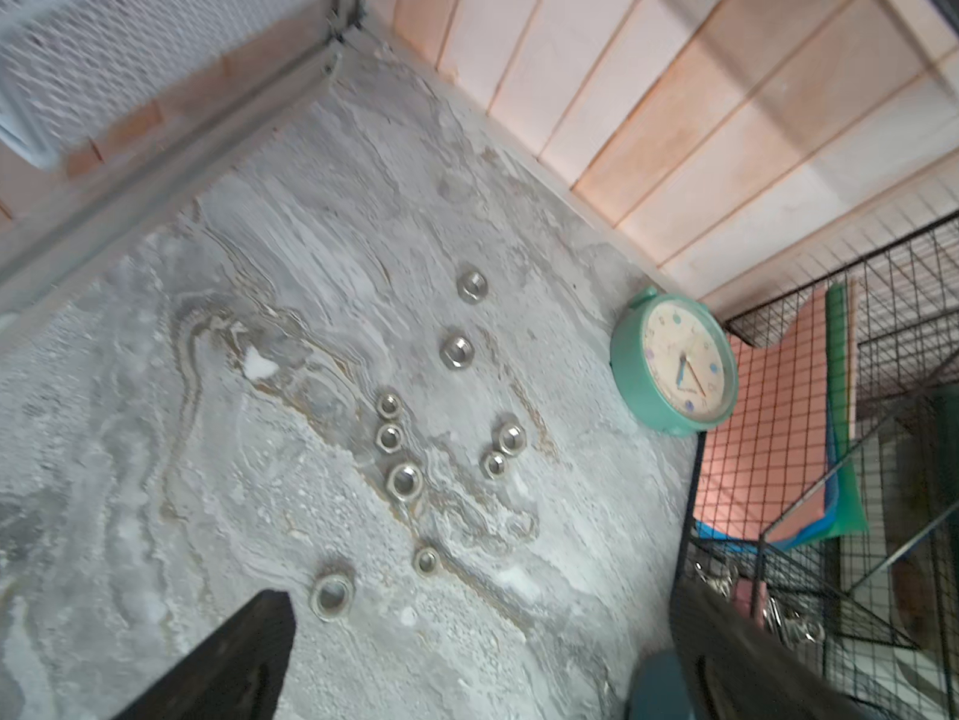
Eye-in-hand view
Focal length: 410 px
the small silver nut located at (331,599) sideways correction:
90 mm left
the small silver nut located at (331,599) distance along gripper axis:
96 mm
